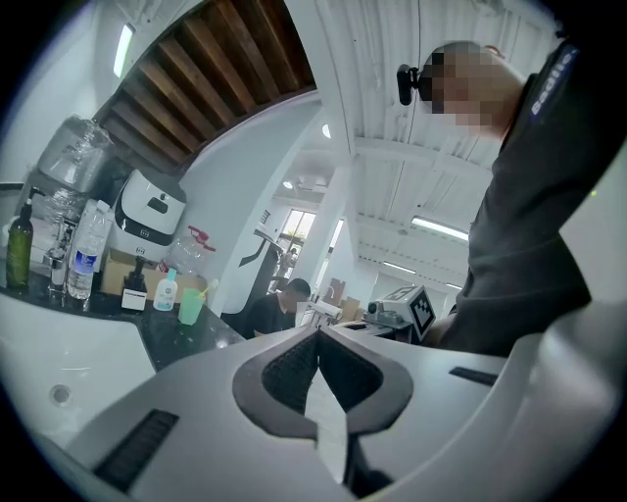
- How much farther into the scene does the spot at pixel (408, 275) lie than the spot at pixel (324, 142)? [m] Format: JSON
- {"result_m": 1.87}
- Depth of the spot at pixel (381, 280) from the viewer? [m] Format: JSON
- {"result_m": 4.25}
- Find any cup. Give the pixel, then the depth in m. Format: JSON
- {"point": [191, 306], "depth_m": 0.32}
